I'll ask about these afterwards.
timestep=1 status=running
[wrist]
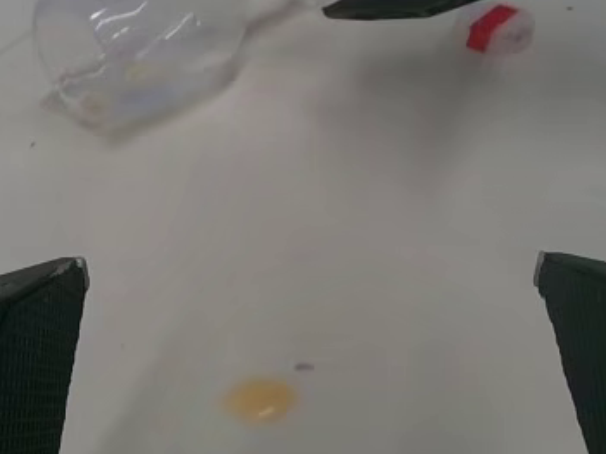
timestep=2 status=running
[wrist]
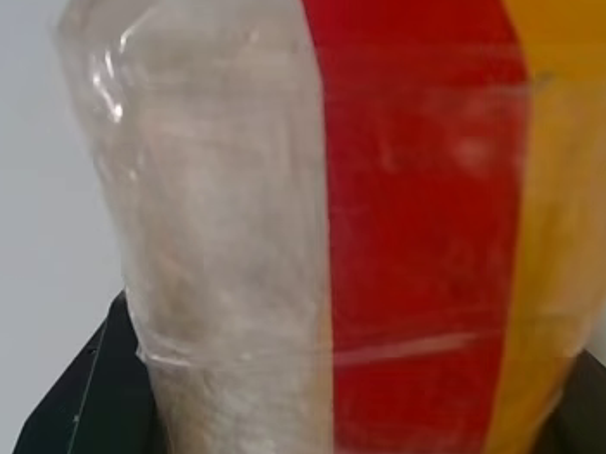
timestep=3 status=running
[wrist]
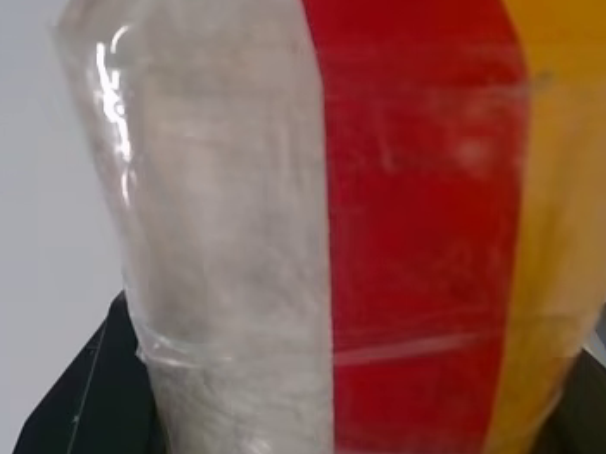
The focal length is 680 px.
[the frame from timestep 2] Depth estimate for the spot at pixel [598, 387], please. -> about 6.9cm
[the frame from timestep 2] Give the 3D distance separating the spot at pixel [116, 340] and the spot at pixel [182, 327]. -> about 1.1cm
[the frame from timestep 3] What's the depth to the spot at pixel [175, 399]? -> about 6.5cm
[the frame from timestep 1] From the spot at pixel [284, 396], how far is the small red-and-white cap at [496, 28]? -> about 22.9cm
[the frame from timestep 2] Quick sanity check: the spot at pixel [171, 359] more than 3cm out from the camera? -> yes
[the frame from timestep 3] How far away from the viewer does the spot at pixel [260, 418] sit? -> about 6.4cm
